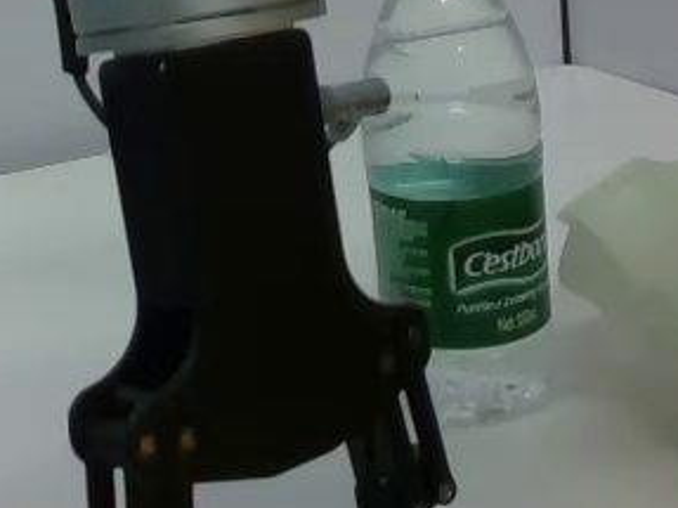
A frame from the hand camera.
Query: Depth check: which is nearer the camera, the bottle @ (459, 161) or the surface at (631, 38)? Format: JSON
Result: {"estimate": "bottle @ (459, 161)"}
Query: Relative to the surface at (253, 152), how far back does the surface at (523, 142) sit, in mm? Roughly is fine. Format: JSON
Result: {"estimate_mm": 181}
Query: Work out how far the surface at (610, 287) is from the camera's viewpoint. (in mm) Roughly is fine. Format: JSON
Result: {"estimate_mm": 500}
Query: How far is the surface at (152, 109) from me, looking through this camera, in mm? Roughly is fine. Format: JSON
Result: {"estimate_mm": 293}
